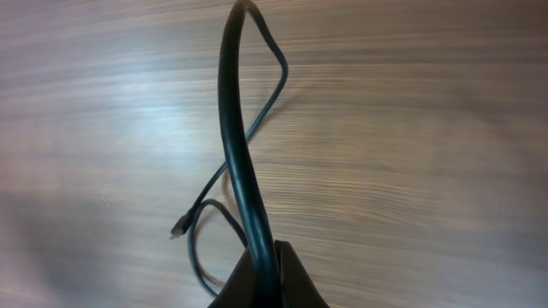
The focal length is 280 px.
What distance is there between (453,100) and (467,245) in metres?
0.13

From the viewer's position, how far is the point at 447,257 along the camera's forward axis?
24.9cm

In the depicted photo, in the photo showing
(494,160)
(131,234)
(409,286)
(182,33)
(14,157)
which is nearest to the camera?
(494,160)

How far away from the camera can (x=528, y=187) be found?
0.23 m

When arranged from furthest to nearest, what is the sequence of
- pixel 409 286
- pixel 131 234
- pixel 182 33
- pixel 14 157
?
pixel 14 157 > pixel 131 234 > pixel 182 33 > pixel 409 286

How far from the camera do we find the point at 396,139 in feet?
0.84

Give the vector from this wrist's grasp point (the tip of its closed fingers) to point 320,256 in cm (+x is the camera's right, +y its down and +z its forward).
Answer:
(5.0, 6.8, 18.3)

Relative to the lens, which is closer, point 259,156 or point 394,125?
point 394,125

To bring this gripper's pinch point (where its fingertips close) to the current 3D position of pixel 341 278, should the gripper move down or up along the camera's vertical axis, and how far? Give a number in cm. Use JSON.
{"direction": "down", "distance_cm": 8.9}

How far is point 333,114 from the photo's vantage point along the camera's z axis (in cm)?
26.9

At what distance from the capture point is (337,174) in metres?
0.27

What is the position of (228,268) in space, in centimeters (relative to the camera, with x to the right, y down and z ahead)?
(-4.7, 12.6, 30.3)

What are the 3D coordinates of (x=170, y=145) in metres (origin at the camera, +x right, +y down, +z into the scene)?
(-0.114, -0.010, 0.315)

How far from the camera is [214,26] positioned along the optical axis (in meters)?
0.30

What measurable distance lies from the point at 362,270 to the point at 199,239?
175 mm

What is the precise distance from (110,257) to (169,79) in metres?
0.23

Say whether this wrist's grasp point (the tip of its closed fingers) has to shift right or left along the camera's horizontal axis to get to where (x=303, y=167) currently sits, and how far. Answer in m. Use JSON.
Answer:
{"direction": "right", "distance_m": 0.033}

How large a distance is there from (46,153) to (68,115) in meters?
0.06

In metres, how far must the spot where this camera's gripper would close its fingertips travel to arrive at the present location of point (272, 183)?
0.19

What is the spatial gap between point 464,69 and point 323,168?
150 millimetres

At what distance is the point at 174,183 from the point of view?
1.034 ft

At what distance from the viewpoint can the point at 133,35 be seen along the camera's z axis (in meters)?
0.32

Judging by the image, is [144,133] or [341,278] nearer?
[341,278]

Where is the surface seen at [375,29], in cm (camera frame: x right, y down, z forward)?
(9.7, -11.5, 25.6)

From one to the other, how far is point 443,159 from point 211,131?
22.6 cm

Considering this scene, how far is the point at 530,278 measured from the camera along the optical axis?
23.4 cm

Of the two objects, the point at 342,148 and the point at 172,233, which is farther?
the point at 172,233
